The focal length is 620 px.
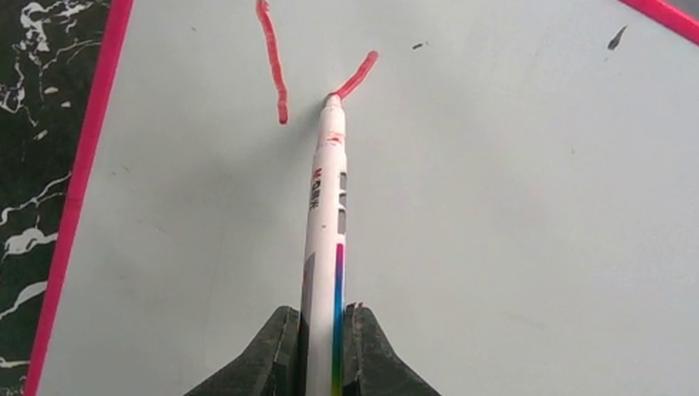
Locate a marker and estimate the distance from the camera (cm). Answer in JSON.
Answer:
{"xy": [326, 200], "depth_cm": 16.3}

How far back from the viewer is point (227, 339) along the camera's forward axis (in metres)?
0.272

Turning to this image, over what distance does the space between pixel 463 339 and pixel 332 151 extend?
0.133m

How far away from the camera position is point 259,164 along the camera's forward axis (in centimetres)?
22.1

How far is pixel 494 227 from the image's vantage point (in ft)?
0.779

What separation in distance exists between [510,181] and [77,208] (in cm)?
16.0

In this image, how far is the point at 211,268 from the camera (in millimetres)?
248

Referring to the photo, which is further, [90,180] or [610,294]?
[610,294]

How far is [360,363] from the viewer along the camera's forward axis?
0.338ft

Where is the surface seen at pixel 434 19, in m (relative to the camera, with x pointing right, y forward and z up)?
(0.026, 0.192, 0.054)

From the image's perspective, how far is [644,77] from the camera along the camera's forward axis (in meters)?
0.203

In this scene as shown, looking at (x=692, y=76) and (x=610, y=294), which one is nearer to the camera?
(x=692, y=76)

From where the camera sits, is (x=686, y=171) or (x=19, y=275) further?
(x=19, y=275)

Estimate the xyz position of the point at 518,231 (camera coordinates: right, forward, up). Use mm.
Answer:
(66, 239, -13)

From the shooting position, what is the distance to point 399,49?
0.647ft

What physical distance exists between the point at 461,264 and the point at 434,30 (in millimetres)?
97

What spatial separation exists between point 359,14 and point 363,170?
0.055m

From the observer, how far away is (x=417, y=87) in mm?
205
